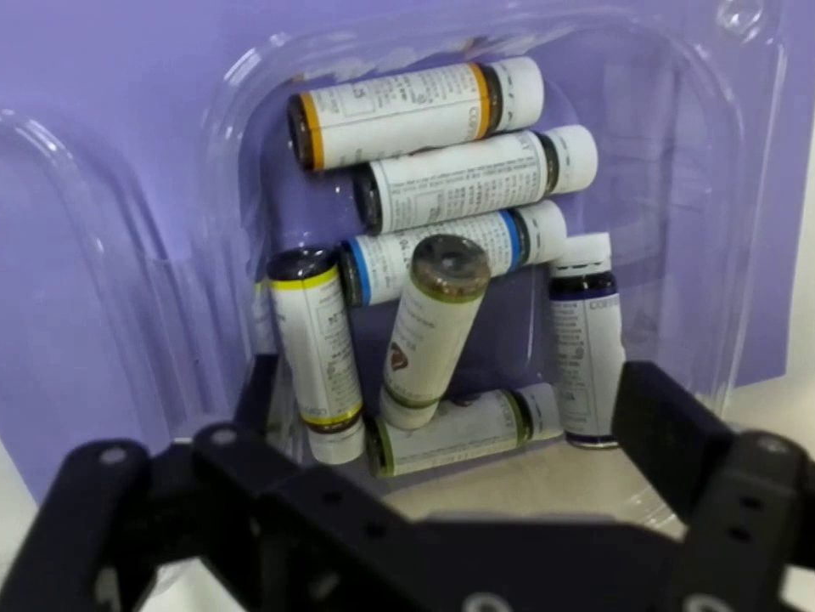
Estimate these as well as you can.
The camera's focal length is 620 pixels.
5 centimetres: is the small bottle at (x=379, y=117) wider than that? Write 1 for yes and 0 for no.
0
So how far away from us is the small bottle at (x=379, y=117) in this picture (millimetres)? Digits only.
187
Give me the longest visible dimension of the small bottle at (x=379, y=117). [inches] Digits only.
3.2
